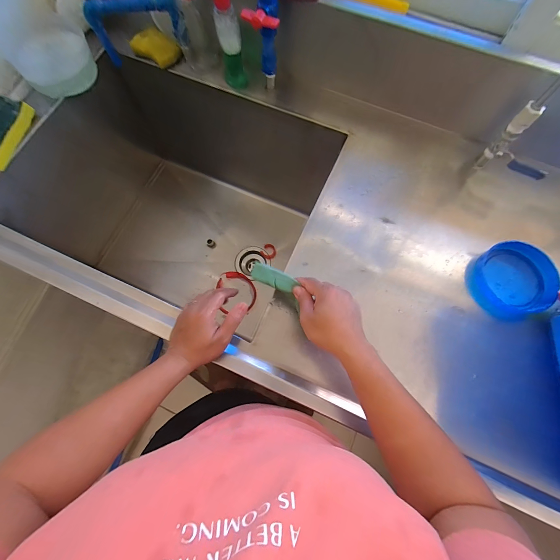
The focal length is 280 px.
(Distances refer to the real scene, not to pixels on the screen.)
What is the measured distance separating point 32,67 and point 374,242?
0.814 m

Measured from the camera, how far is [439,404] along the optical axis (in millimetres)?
450

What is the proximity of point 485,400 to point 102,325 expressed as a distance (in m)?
1.263

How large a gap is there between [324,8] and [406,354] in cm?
60.9

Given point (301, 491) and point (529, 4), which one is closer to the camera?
point (301, 491)

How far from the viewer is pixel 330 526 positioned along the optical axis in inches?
6.89

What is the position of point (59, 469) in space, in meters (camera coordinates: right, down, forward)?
(-0.217, 0.186, 0.276)

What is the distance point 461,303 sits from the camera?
48.0cm

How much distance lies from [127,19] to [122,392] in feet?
2.638

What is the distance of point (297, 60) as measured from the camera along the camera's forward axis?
0.584 metres

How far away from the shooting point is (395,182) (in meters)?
0.538

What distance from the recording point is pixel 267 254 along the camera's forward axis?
92.7cm

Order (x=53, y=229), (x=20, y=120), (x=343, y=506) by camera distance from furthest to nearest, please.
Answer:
1. (x=53, y=229)
2. (x=20, y=120)
3. (x=343, y=506)

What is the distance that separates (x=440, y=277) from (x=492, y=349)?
0.141m

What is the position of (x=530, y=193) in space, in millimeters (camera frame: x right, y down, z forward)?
(498, -173, 559)

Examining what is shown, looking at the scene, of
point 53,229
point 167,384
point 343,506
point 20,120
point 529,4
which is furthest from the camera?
point 53,229

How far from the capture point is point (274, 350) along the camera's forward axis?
47.7cm

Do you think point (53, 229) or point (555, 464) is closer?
point (555, 464)

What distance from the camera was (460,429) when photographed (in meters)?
0.445

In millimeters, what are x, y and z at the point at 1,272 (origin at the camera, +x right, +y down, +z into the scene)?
(-708, -19, 714)

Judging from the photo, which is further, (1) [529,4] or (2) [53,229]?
(2) [53,229]

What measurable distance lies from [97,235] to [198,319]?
715mm

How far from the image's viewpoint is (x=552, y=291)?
47.1 cm
